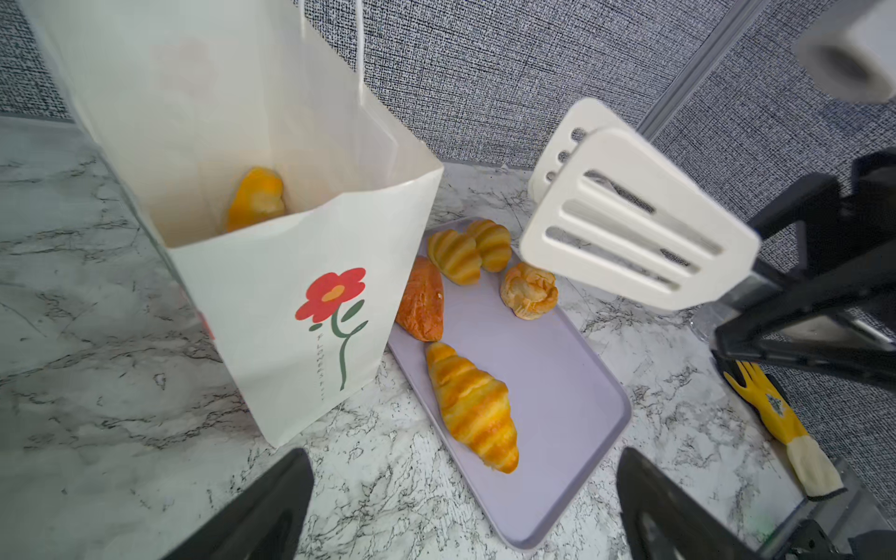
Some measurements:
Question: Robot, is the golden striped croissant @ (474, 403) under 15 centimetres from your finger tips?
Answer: No.

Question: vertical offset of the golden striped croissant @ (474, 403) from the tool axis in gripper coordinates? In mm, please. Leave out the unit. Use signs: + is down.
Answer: +162

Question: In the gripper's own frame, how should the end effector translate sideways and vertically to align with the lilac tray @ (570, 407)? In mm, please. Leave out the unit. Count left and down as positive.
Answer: (-151, +235)

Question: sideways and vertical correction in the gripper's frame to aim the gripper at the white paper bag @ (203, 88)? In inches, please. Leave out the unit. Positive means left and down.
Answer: (+7.4, -4.2)

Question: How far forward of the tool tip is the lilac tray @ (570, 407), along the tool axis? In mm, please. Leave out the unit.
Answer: 245

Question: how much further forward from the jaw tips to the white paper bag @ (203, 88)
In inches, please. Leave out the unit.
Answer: 8.3

